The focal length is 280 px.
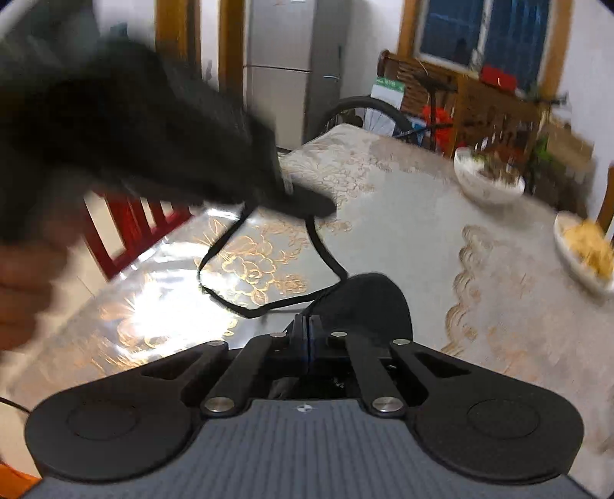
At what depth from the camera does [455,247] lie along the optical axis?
344mm

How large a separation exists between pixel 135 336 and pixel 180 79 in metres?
0.230

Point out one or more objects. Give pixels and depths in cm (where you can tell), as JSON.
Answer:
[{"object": "black shoe", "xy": [374, 303]}, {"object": "bowl", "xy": [487, 183], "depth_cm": 39.5}, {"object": "bench", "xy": [403, 230], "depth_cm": 35.9}]

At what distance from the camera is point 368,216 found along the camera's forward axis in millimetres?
376

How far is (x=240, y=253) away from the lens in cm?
30.8

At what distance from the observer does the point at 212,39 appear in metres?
2.309

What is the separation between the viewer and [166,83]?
68 millimetres

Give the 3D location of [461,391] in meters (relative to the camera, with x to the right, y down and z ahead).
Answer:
(0.038, 0.035, 0.057)

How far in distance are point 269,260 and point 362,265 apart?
10.0 centimetres

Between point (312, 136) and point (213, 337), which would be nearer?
point (213, 337)

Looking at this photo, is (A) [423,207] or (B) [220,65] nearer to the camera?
(A) [423,207]

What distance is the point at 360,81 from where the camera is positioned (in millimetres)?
1959

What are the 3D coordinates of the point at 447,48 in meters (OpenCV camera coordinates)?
(1.088, -1.562, 1.584)

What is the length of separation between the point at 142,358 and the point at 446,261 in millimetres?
344

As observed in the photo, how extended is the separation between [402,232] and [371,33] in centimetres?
213.8

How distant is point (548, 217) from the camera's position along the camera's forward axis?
0.445 meters

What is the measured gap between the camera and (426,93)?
1685 millimetres

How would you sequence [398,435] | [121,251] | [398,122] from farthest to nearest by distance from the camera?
[398,122]
[121,251]
[398,435]
